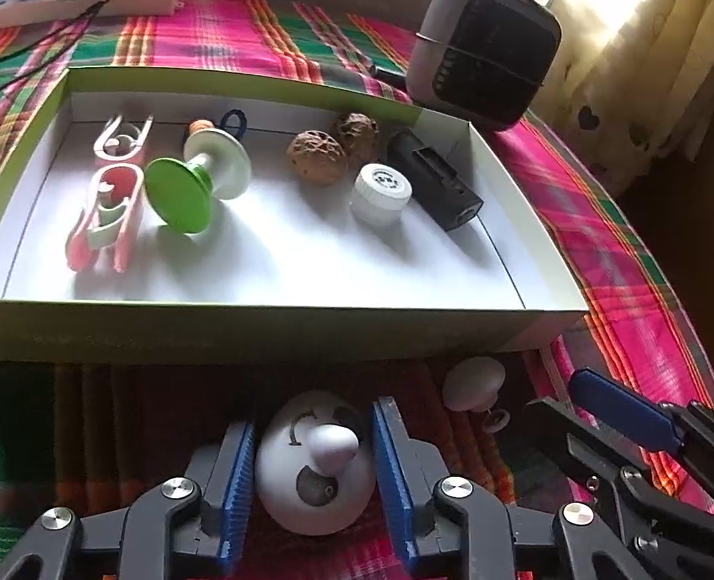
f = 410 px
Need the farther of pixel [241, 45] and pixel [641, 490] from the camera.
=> Pixel [241, 45].
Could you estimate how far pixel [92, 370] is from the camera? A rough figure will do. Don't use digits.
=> Eleven centimetres.
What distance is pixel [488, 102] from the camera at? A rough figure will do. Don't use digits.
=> Thirty-one centimetres.
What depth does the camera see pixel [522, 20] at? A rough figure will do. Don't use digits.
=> Twenty-five centimetres.
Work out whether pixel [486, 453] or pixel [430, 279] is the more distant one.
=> Pixel [430, 279].
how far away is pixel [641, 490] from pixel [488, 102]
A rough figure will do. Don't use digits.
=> Thirty-one centimetres.
